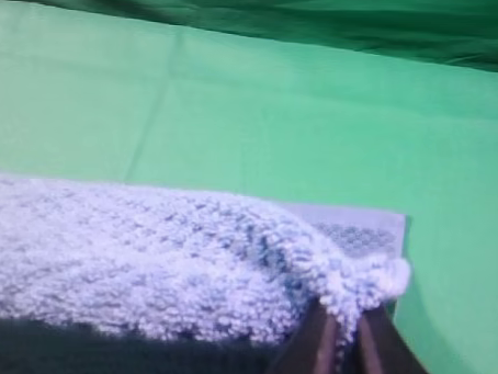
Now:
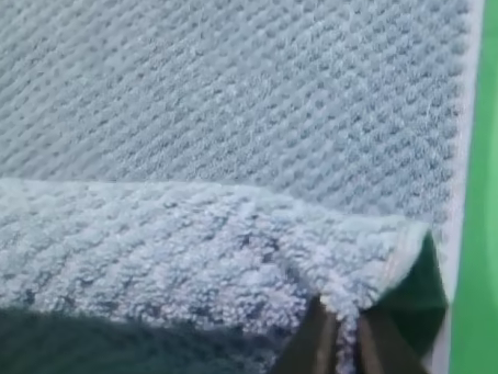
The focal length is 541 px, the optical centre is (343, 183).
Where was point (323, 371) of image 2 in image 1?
on the gripper
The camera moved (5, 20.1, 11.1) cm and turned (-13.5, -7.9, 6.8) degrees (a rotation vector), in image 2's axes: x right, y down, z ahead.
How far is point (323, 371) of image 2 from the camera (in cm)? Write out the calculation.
In image 1: it moves with the camera, so can't triangulate
Estimated depth ≈ 8.8 cm
